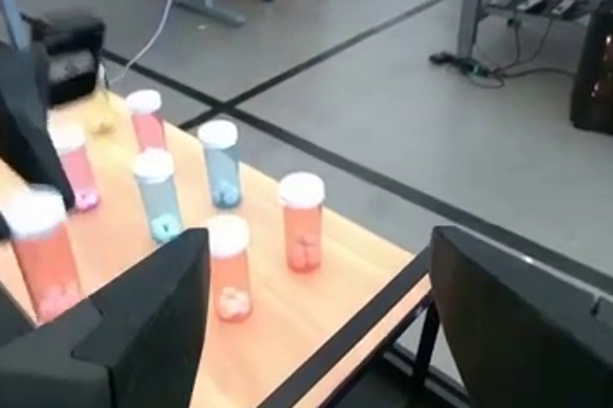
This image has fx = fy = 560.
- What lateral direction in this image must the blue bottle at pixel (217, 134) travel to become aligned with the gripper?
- right
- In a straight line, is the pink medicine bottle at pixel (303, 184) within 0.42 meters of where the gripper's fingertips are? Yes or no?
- yes
